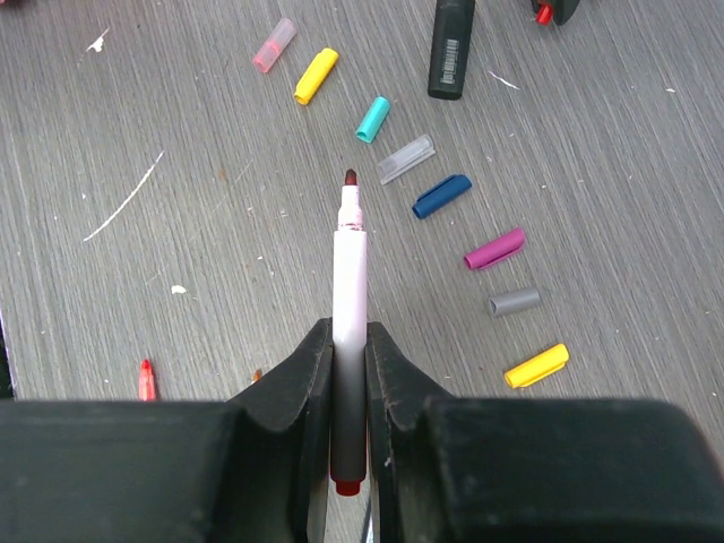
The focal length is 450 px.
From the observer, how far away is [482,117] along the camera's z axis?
0.314 meters

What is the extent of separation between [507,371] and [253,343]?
6.51 inches

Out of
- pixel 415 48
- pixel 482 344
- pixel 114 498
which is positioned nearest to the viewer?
pixel 114 498

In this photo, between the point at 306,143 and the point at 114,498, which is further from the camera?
the point at 306,143

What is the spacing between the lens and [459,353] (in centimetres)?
28.9

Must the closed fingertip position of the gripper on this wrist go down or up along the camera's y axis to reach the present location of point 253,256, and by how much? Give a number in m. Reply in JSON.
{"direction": "up", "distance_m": 0.031}

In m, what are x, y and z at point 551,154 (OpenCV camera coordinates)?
(0.138, -0.086, 0.311)

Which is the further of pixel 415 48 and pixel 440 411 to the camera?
pixel 415 48

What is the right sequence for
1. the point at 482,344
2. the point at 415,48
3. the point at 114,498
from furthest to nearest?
1. the point at 415,48
2. the point at 482,344
3. the point at 114,498

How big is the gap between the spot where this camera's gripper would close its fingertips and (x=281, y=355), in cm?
14.8

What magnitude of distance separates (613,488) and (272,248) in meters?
0.278

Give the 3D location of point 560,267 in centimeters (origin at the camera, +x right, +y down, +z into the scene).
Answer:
(13.8, -0.6, 29.9)

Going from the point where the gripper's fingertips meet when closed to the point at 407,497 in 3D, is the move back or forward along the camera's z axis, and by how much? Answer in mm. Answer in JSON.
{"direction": "back", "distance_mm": 97}

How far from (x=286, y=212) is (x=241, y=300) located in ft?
0.217

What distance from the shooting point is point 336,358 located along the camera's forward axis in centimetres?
11.8

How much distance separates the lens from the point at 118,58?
12.37 inches

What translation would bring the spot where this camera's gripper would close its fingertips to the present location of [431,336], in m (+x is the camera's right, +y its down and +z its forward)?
(0.051, 0.021, 0.141)

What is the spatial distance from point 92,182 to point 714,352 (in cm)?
43.5

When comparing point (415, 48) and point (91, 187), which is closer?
point (91, 187)

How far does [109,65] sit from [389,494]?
1.177ft

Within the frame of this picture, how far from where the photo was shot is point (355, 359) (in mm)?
118

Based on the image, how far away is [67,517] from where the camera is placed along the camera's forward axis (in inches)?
1.15

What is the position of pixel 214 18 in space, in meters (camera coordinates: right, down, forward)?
(-0.103, -0.188, 0.320)

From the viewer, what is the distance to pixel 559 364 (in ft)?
0.919

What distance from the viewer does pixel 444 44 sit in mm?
306

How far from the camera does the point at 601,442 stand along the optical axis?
32 mm

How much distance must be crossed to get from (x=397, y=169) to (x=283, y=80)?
0.105m
